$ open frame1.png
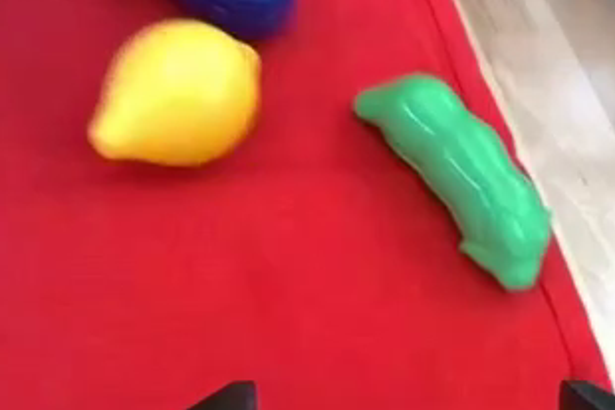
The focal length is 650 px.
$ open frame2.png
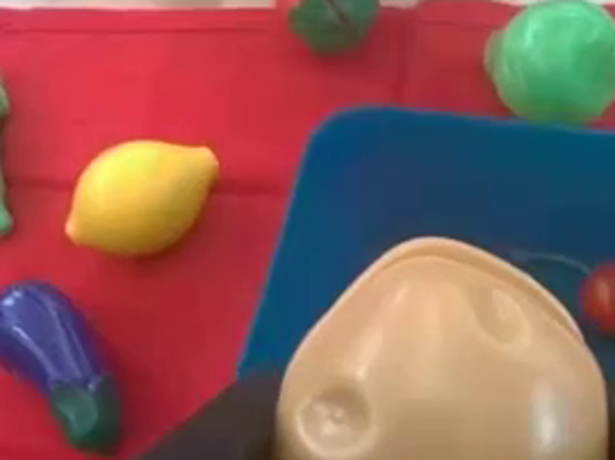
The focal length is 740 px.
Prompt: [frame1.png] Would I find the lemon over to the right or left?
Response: Left

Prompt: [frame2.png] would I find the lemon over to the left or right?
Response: Left

